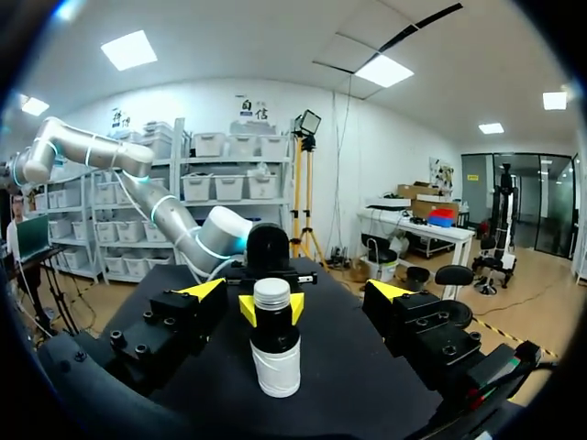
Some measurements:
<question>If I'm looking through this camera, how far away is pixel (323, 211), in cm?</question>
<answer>256.3 centimeters</answer>
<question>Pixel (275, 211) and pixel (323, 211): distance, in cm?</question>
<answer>65.6 centimeters</answer>
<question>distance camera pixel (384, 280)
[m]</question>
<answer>1.988 meters</answer>
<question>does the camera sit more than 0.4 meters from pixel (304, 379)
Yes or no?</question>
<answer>no</answer>
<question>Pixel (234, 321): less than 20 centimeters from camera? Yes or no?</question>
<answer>no</answer>
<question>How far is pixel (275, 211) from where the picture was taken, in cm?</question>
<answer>230.7 centimeters</answer>
